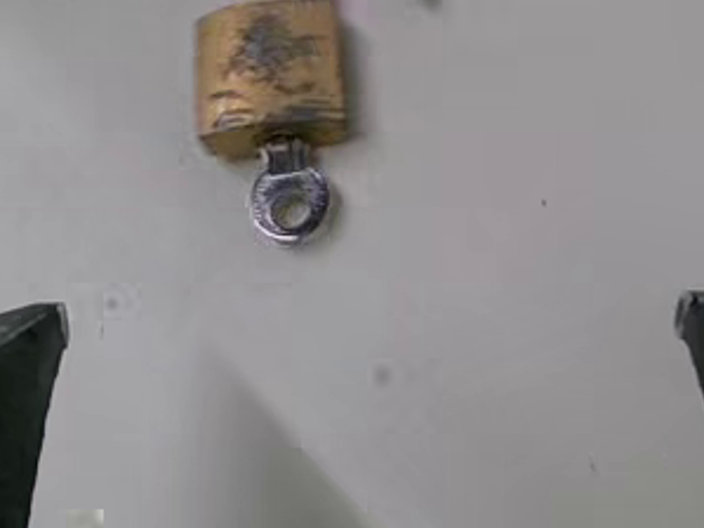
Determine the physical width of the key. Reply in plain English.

The true width of the key is 12 millimeters.

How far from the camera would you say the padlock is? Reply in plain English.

From the viewpoint of this photo, the padlock is 142 millimeters away.

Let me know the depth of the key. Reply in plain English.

The key appears at a camera distance of 144 millimeters.

